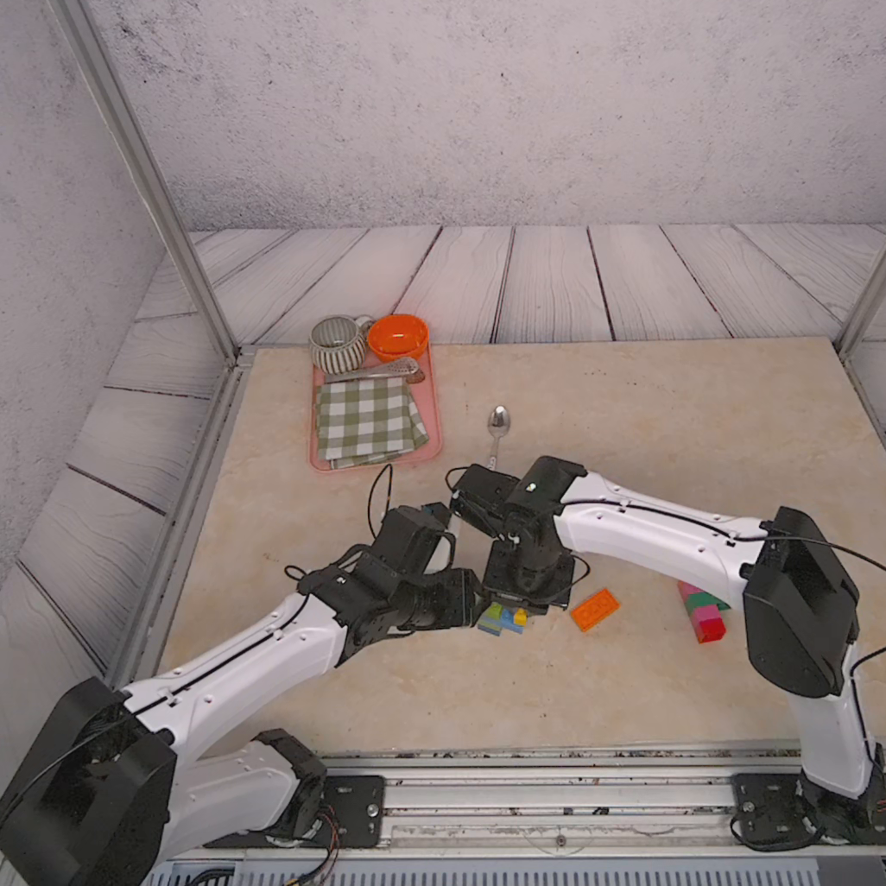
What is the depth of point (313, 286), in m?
1.171
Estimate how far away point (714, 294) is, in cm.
119.4
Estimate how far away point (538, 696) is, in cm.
83.4
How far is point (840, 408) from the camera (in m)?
1.155
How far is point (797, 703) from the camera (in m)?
0.567
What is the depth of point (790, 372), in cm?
120.7
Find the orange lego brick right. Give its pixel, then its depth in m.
(594, 610), 0.903 m
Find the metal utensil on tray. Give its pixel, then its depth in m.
(406, 370), 1.139 m
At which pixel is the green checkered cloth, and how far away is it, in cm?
(370, 418), 111.8 cm
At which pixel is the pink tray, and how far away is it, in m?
(426, 393), 1.157 m
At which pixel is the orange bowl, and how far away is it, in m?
(393, 338), 1.207 m
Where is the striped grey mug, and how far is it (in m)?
(337, 347), 1.137 m
